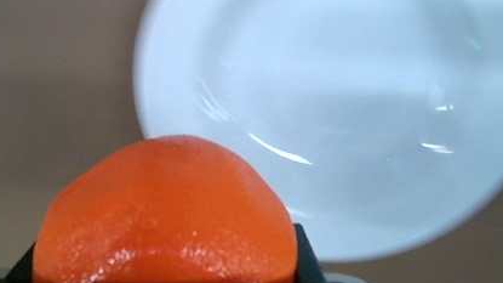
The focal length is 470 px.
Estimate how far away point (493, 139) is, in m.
0.267
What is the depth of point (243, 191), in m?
0.123
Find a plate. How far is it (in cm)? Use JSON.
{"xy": [349, 32], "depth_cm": 27.1}
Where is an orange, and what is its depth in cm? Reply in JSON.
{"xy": [166, 254], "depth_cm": 10.8}
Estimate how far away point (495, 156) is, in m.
0.269
